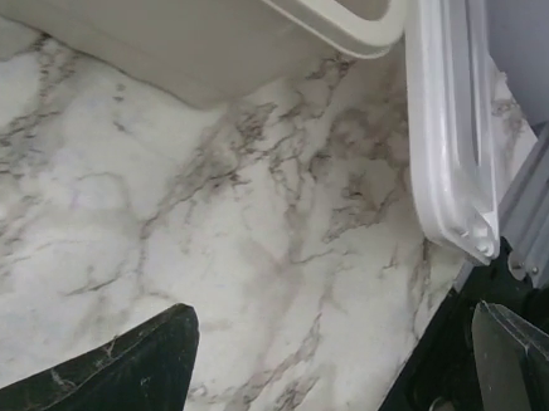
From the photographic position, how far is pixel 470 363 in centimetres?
41.9

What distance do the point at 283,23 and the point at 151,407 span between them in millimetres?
168

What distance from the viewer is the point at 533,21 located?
1.837 ft

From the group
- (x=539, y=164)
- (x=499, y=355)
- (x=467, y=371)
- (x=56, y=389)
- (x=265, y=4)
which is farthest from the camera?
(x=539, y=164)

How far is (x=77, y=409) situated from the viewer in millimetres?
87

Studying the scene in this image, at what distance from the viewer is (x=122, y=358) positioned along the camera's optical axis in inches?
4.12

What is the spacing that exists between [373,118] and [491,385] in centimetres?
34.0

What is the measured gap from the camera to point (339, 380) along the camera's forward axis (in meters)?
0.359

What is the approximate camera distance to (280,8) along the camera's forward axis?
0.220 m

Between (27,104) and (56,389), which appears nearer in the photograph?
(56,389)

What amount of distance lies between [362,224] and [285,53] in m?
0.181

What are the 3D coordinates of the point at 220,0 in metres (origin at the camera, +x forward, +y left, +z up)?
(0.232, 0.020, 0.082)

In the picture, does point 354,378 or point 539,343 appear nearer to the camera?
point 539,343

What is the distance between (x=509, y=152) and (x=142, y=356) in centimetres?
52.3

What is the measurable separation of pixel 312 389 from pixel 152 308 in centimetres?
11.6

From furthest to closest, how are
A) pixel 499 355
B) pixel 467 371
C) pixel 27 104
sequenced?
pixel 467 371 → pixel 27 104 → pixel 499 355

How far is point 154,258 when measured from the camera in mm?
312

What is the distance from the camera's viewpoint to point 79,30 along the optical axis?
294mm

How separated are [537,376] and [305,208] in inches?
11.44

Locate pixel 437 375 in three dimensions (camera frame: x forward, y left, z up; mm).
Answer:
(400, -126, -131)

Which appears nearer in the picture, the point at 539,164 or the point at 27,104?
the point at 27,104

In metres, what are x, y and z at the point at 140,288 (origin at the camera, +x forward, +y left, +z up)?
(0.303, 0.070, -0.045)

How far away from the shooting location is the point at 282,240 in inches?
14.26
